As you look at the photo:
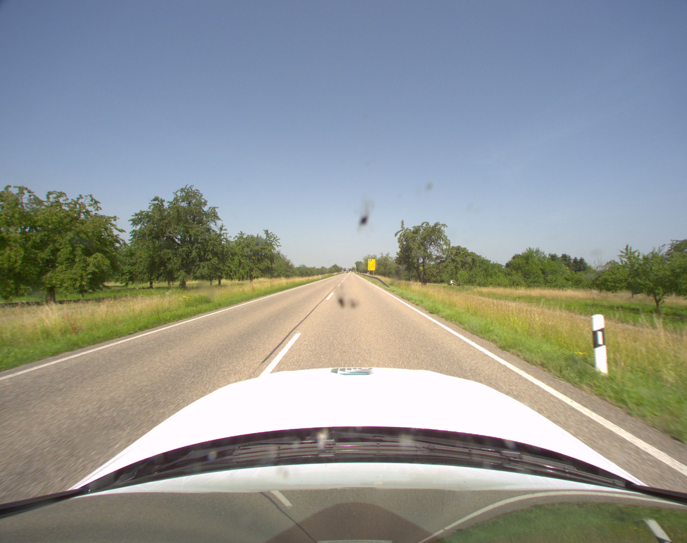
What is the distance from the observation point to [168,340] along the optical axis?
18.7 feet

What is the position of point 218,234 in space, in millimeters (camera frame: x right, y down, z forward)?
(-15432, -4097, 30422)

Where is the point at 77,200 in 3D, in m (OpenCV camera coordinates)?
(-19.04, -4.81, 18.05)

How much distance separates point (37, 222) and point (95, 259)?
3.20 m

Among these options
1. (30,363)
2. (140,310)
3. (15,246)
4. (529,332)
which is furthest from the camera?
(15,246)

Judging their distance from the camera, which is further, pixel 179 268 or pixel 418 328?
pixel 179 268

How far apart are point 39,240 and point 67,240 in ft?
4.98

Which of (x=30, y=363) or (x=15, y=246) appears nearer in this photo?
(x=30, y=363)

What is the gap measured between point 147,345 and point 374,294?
40.8ft

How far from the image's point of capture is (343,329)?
6.69 m

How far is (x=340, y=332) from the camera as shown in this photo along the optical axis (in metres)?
6.36

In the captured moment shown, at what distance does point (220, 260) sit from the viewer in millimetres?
31960

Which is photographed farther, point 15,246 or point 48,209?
point 48,209

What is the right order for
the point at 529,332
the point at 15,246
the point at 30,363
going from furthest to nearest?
the point at 15,246
the point at 529,332
the point at 30,363

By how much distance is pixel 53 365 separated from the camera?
424 cm

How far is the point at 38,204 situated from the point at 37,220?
1036 mm

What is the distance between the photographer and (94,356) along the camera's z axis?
464 centimetres

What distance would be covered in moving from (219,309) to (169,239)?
73.5 ft

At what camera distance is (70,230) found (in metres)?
16.3

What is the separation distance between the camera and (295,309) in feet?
34.5

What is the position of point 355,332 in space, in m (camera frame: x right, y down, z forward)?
(0.18, 1.53, 6.33)

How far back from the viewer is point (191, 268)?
93.5 feet

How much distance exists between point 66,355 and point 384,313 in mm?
7874
